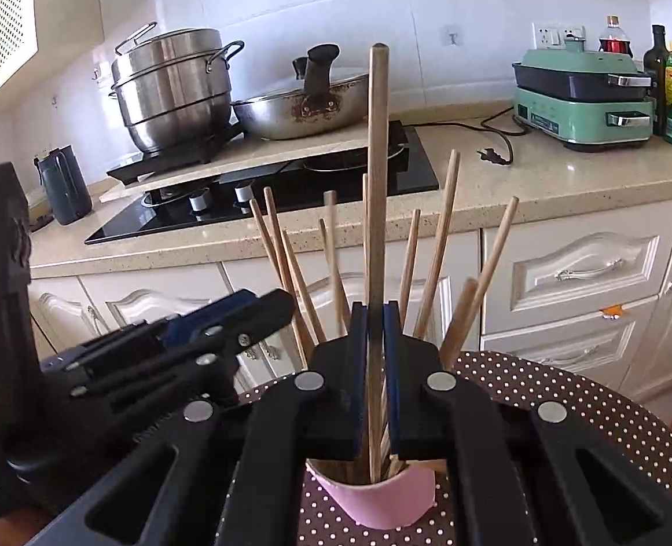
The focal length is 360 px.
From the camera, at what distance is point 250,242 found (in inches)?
20.14

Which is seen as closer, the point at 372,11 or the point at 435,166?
the point at 435,166

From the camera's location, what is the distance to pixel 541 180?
46.1 centimetres

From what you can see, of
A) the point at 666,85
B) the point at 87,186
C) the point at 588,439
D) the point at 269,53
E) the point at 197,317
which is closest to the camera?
the point at 588,439

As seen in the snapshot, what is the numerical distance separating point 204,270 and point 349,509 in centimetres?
44.9

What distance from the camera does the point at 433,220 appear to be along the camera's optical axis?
454mm

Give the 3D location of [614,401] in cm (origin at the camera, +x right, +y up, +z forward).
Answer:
(25.4, -13.5, 24.5)

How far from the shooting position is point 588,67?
0.42 meters

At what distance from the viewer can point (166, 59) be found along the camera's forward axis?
560mm

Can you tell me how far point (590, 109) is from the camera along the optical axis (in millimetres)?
453

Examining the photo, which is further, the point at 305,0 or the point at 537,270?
the point at 305,0

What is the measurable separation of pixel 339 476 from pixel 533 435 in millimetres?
166

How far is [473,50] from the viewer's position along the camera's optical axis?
768 mm

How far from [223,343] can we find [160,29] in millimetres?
1151

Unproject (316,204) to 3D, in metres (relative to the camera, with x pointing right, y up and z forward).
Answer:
(-0.031, 0.106, 0.547)

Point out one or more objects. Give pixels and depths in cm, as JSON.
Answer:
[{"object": "dotted mat", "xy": [618, 425], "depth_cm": 22.5}, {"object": "long chopstick", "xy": [377, 167], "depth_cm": 11.5}]

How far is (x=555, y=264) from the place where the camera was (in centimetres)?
48.7

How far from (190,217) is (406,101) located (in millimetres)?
643
